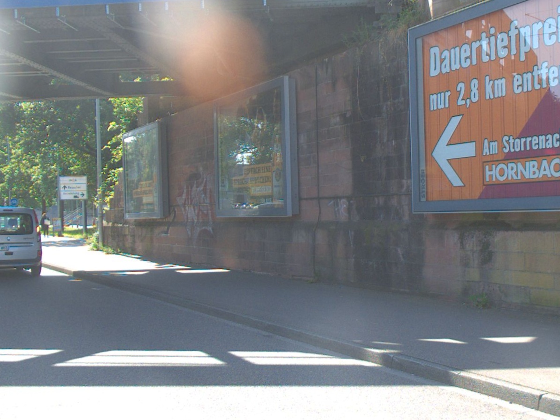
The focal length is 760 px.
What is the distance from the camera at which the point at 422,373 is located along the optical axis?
23.9 feet

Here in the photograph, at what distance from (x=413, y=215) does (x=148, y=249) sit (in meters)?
14.4

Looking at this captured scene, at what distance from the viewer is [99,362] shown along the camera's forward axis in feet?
29.3

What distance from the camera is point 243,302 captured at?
13.4 meters

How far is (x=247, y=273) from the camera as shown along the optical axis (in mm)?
18432

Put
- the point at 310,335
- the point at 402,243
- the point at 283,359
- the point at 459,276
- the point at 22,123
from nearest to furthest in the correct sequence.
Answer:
1. the point at 283,359
2. the point at 310,335
3. the point at 459,276
4. the point at 402,243
5. the point at 22,123

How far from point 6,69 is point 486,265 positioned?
13.9 m

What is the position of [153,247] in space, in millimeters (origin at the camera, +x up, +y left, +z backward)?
(-1147, 4056, -24861)

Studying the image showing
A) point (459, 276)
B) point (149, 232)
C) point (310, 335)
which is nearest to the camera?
point (310, 335)

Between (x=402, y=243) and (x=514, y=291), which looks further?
(x=402, y=243)

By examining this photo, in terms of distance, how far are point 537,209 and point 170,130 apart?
605 inches

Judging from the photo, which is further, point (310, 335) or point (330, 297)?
point (330, 297)

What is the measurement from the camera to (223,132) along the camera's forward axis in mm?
18970

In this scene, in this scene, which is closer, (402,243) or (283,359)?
(283,359)

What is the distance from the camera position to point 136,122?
2653cm

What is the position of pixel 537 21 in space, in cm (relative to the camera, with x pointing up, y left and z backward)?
(233, -334, -962)

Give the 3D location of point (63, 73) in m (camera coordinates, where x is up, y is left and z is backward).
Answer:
(3.40, 5.63, -20.26)

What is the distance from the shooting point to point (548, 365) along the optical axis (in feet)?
23.8

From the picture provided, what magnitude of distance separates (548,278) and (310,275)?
21.5ft

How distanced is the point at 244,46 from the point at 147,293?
20.6 feet

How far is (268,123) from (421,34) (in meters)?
5.67

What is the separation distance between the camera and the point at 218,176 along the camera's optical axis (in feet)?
65.2

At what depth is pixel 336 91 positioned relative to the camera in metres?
14.6
